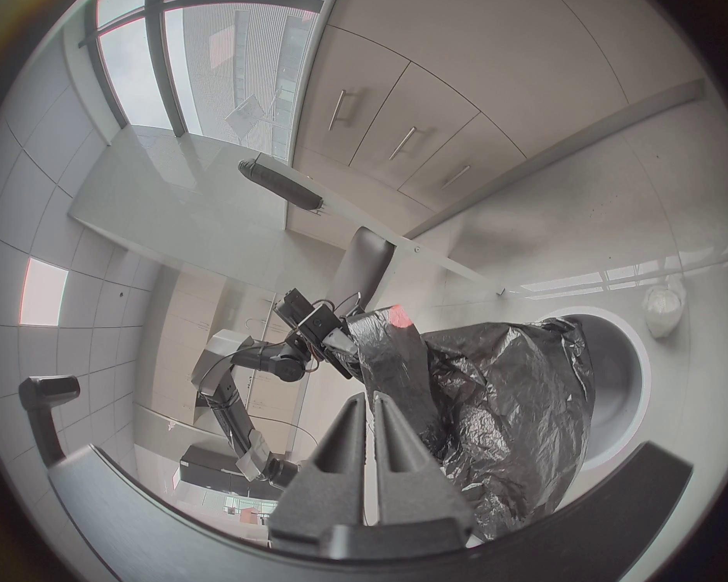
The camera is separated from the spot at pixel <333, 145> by 61.8cm.
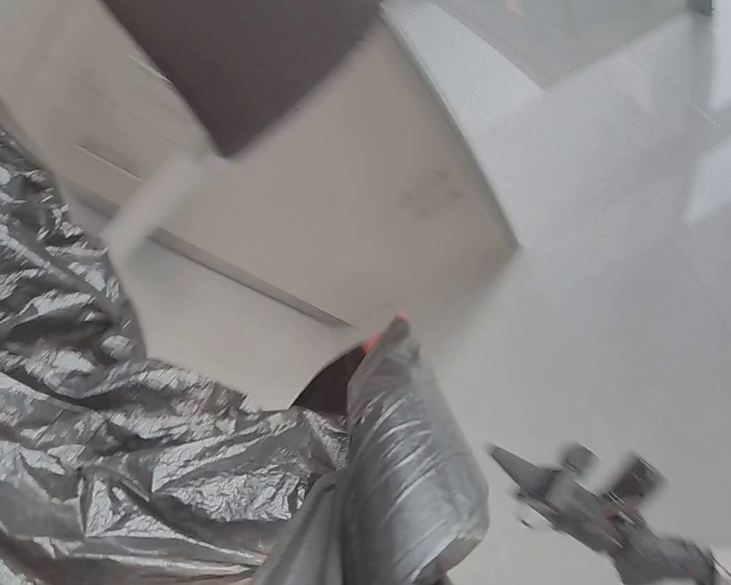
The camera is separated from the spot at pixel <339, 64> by 25.0cm.
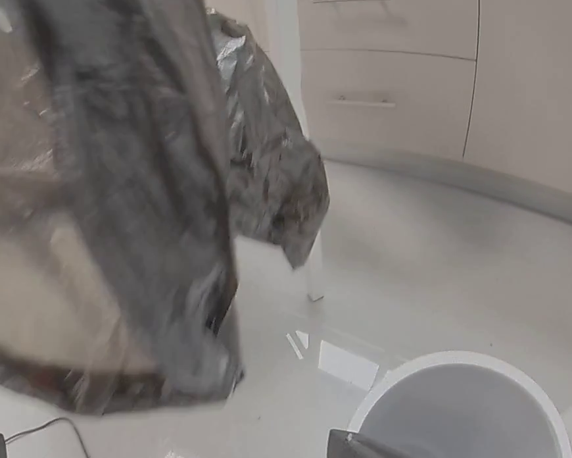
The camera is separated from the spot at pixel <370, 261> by 74.8cm.
